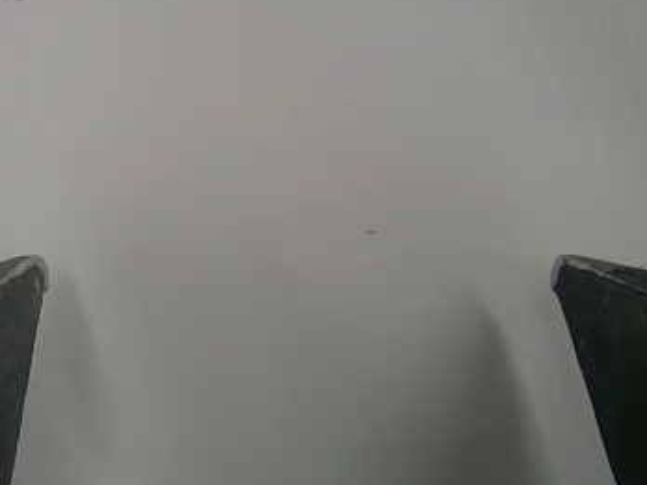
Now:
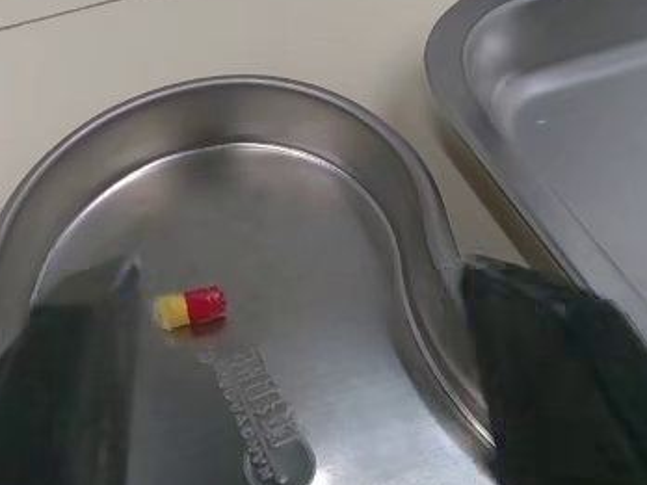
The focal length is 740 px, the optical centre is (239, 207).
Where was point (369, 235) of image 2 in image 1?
out of view
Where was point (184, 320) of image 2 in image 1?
out of view
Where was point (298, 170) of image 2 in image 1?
out of view
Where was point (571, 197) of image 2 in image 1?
out of view
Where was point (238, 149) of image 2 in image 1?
out of view
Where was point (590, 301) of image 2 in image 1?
on the gripper
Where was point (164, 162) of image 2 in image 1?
out of view
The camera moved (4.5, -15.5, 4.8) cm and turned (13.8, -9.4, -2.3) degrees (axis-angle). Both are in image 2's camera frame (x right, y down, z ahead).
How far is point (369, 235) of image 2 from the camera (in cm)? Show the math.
Same point in image 1: out of view, so can't triangulate
Depth by eye ≈ 18.6 cm
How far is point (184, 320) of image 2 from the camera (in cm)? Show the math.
Same point in image 1: out of view, so can't triangulate
Depth by eye ≈ 17.8 cm
